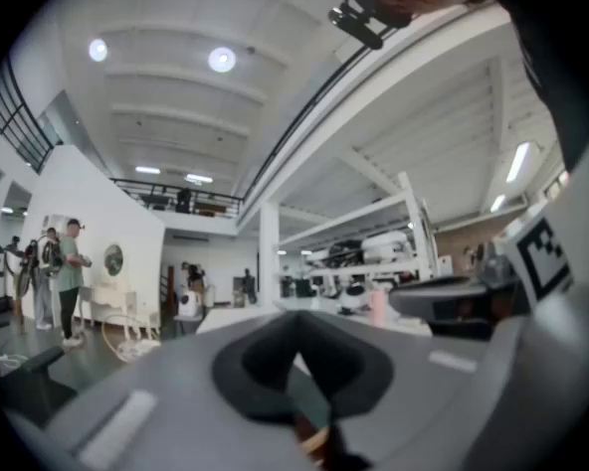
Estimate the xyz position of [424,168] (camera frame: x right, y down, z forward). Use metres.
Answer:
(2.027, -1.057, 1.788)

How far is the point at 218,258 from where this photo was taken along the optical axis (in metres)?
4.921

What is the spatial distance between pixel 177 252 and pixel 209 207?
184.3 cm

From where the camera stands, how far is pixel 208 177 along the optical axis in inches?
253.52

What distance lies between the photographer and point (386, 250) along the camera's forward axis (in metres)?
0.880

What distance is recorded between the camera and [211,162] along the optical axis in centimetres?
583.5

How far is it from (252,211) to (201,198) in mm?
2571

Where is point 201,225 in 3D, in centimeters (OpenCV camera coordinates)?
(-268.1, -30.5, 391.2)

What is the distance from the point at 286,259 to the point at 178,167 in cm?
663.7

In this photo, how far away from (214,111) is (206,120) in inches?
16.68

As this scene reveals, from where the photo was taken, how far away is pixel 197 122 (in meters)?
3.883

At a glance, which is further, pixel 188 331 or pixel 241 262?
pixel 241 262

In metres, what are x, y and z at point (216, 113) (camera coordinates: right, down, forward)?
(-2.581, -4.042, 3.812)

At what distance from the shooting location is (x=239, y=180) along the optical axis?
6113mm

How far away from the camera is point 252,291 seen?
4768 millimetres

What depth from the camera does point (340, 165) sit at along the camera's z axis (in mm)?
2055

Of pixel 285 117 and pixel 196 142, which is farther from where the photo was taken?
pixel 196 142

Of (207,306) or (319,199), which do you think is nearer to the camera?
(319,199)

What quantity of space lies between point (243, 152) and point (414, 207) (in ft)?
21.181

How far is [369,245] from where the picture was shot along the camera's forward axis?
977mm

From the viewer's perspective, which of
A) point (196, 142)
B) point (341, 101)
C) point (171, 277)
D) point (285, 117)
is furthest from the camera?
point (196, 142)

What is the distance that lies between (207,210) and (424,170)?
5467mm

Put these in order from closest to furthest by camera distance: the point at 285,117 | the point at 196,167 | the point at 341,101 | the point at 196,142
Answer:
the point at 341,101 < the point at 285,117 < the point at 196,142 < the point at 196,167
